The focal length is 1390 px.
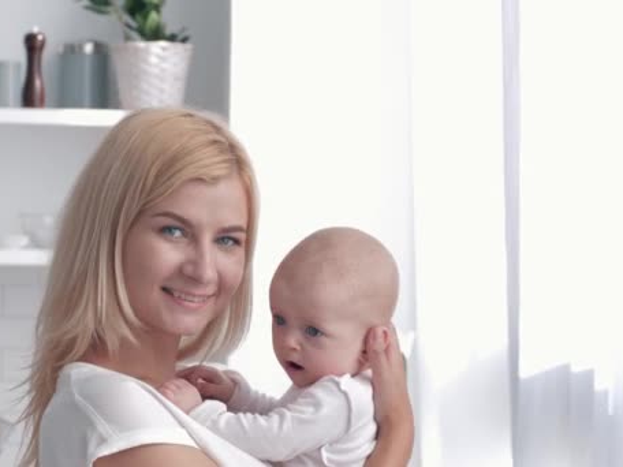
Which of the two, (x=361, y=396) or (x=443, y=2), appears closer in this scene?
(x=361, y=396)

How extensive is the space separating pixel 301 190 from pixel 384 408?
212 cm

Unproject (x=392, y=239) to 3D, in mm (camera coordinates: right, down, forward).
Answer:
(241, 18, 4149)

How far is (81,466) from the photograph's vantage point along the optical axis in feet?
5.98

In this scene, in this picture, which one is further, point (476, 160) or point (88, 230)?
point (476, 160)

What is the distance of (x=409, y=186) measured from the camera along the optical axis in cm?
416

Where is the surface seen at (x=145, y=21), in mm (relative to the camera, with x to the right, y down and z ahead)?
(-535, -685, 4483)

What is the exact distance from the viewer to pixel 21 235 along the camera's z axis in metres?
4.60

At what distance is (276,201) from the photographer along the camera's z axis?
4104mm

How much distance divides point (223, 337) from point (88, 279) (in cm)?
36

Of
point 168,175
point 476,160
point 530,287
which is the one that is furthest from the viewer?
point 476,160

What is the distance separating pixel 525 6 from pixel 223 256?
1.33m

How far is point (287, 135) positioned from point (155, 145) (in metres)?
2.26

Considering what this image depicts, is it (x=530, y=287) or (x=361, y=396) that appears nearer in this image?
(x=361, y=396)

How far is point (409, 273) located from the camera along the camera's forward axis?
413cm

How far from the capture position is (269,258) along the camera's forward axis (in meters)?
4.06

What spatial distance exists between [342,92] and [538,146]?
1.31 meters

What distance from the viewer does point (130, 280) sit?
1935 mm

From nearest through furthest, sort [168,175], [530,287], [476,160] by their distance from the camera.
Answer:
[168,175]
[530,287]
[476,160]

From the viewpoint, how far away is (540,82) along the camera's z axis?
294 cm

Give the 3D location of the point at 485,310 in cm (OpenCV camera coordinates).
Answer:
(44, 20, 355)

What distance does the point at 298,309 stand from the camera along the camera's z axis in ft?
6.96

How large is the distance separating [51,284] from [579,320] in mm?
1242
